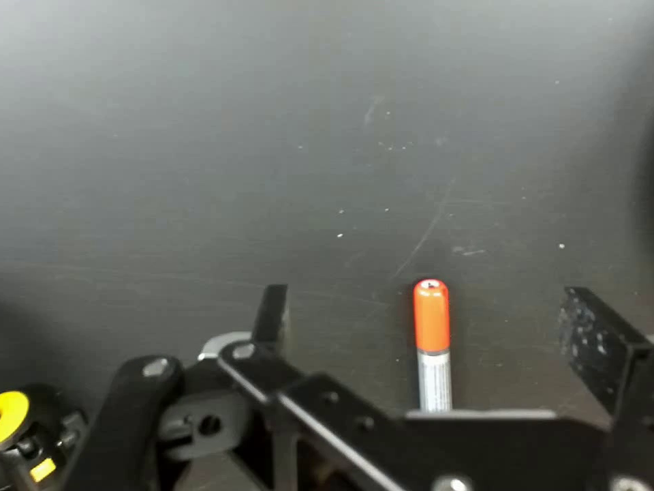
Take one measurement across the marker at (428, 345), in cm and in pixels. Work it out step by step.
Actual size ≈ 1.8 cm
Edge pixels: (415, 346), (449, 345)
Apparent size = √((449 - 415)² + (346 - 345)²) = 34 px
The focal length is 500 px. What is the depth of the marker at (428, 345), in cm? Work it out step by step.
Distance = focal length × actual size / apparent size = 500 × 1.8 / 34 = 26.5 cm
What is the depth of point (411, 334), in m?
0.29
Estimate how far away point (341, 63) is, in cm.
24.3
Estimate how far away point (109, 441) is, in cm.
8.7
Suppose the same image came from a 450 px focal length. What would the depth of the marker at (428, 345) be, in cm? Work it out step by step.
Distance = focal length × actual size / apparent size = 450 × 1.8 / 34 = 23.8 cm
